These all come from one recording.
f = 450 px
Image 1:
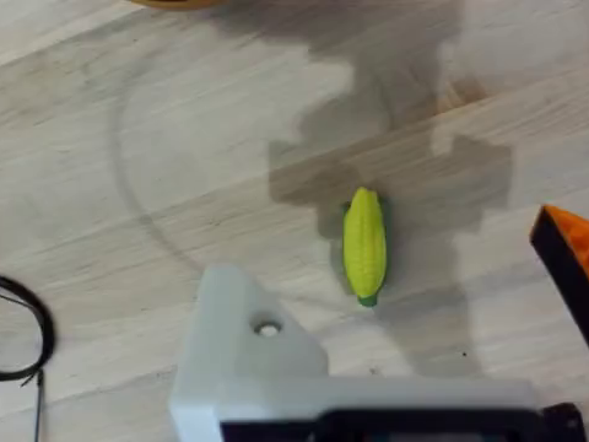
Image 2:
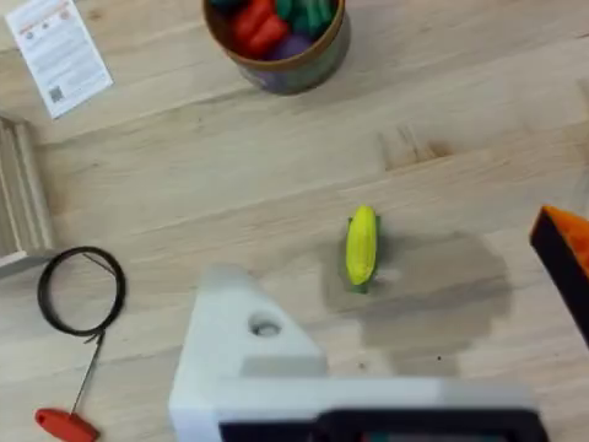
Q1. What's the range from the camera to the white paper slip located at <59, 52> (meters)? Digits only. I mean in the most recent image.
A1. 0.653

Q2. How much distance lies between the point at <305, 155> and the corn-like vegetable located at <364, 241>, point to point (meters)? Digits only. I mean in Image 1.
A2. 0.081

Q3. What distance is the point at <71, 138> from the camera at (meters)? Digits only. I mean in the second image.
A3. 0.611

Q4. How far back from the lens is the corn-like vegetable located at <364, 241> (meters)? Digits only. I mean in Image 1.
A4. 0.334

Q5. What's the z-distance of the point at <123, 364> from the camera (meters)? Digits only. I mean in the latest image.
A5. 0.522

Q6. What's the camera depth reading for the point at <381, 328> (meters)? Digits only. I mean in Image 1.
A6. 0.372

